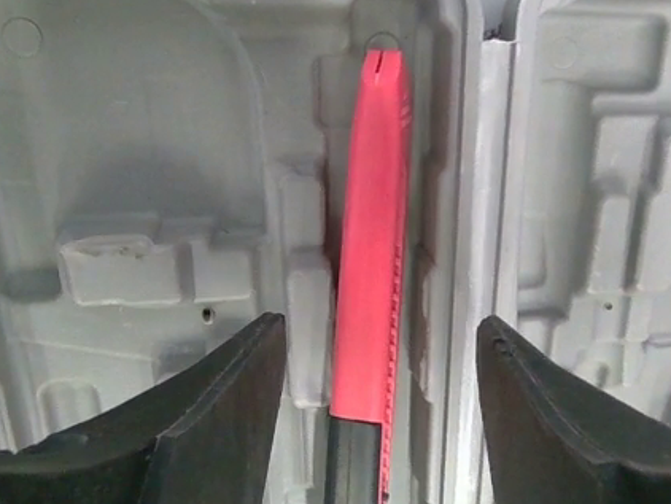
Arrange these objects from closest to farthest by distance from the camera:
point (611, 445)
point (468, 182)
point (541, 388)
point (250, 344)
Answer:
point (611, 445), point (541, 388), point (250, 344), point (468, 182)

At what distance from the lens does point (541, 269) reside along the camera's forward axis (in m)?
0.170

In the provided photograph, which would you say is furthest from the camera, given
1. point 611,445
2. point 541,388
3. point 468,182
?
point 468,182

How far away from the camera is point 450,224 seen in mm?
153

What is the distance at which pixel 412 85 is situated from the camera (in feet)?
0.511

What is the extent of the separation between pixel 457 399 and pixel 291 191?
0.239 ft

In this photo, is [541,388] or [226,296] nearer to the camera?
[541,388]

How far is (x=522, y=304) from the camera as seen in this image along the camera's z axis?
0.174m

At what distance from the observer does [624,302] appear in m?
0.180

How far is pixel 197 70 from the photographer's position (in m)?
0.150

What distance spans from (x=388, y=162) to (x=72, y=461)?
96 mm

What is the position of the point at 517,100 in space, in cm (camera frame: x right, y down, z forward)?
(4.4, -3.6, 14.4)

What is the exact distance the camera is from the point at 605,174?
0.527ft

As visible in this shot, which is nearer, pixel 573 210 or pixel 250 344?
pixel 250 344

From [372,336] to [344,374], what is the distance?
1.3cm

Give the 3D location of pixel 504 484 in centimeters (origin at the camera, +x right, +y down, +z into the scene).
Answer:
(3.2, 4.4, 11.4)

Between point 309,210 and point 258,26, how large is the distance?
46 millimetres

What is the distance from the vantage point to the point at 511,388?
10.7 cm

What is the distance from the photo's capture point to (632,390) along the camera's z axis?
195 mm

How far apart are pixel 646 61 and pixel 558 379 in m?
0.101

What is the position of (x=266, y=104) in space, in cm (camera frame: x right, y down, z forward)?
(-1.7, -3.6, 15.4)

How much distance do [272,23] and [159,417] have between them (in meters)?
0.098
